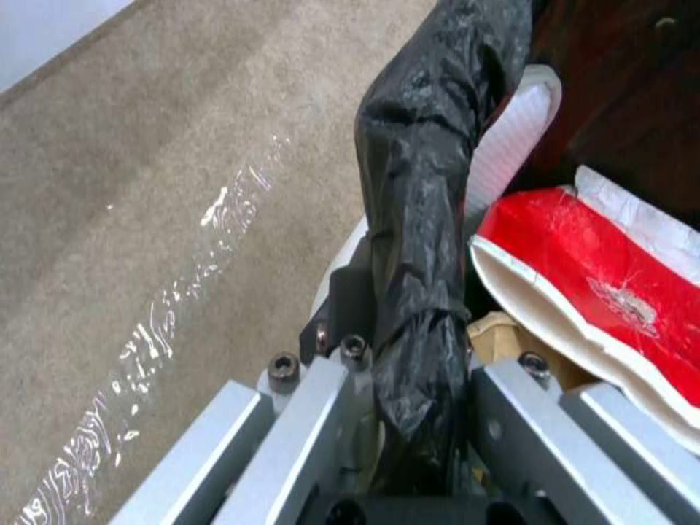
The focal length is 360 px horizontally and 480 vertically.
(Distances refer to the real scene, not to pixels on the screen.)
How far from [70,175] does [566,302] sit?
18.81 inches

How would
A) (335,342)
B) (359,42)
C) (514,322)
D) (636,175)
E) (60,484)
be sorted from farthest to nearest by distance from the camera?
1. (359,42)
2. (60,484)
3. (636,175)
4. (514,322)
5. (335,342)

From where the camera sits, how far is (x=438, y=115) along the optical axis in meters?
0.096

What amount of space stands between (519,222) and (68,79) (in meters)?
0.511

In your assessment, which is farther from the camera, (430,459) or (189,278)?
(189,278)

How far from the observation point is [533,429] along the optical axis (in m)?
0.067

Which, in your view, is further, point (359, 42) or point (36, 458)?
point (359, 42)

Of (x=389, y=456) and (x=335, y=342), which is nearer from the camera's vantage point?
(x=389, y=456)

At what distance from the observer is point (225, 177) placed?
1.482 feet

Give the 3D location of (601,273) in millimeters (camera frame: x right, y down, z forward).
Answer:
(131, 5, 183)

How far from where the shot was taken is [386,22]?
62.9cm

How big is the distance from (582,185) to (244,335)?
334 mm

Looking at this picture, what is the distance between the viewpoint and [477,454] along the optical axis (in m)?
0.086

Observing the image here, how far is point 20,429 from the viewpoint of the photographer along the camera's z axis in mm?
319

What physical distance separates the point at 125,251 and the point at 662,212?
45.6cm

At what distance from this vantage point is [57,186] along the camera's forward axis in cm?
38.8

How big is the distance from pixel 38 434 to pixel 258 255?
23.9cm

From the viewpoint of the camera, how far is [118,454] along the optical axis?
33.5 centimetres

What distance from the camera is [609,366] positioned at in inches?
5.53

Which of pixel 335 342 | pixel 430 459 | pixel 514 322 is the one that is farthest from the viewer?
pixel 514 322

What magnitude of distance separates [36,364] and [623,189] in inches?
18.75

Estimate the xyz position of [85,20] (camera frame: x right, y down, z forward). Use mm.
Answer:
(-321, -219, 433)

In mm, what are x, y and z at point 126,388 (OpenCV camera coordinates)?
(-221, 95, 353)
